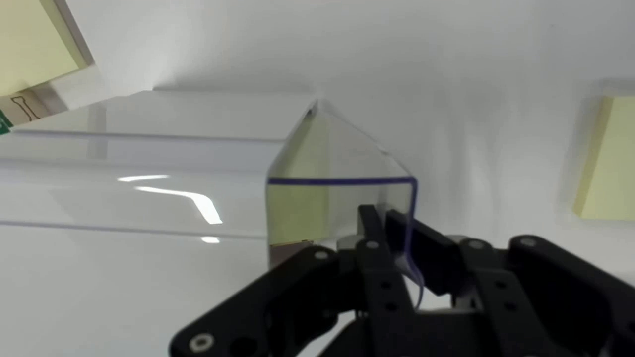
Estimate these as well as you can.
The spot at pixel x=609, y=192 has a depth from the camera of 220 millimeters.
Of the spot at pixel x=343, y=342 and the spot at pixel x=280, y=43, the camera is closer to the spot at pixel x=343, y=342.
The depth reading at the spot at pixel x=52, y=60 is 238 millimeters.
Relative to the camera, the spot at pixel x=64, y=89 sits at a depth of 248 millimeters.
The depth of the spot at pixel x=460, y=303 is 91 millimeters.
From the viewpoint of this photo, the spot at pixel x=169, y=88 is 237 millimeters away.
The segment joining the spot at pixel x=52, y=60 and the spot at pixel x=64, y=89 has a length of 19 millimeters.
